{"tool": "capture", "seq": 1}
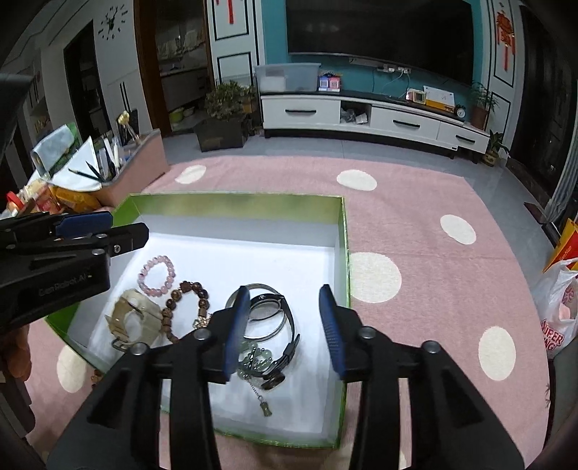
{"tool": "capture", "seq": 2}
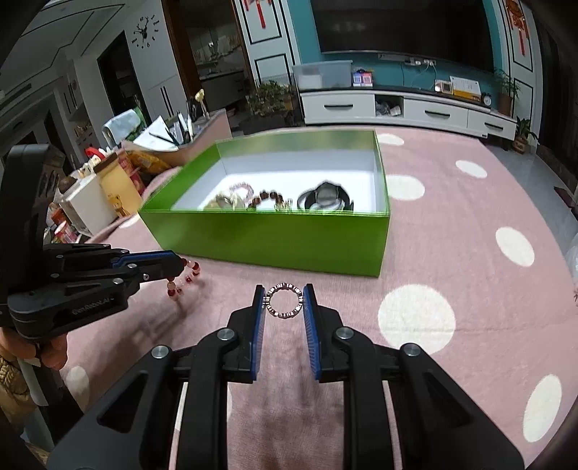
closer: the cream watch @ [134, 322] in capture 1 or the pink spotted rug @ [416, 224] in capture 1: the cream watch
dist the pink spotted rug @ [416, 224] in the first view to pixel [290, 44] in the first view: 184 centimetres
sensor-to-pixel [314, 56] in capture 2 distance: 152 centimetres
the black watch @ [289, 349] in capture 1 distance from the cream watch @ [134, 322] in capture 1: 17 centimetres
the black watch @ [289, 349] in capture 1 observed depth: 15 centimetres
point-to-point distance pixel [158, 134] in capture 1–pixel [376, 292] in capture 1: 50 centimetres
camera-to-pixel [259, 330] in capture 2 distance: 9 centimetres
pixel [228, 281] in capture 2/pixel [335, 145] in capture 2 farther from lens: pixel [335, 145] in capture 2
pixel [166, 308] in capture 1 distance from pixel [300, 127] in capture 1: 168 centimetres
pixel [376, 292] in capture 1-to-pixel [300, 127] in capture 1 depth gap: 138 centimetres
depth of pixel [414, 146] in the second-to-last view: 151 centimetres
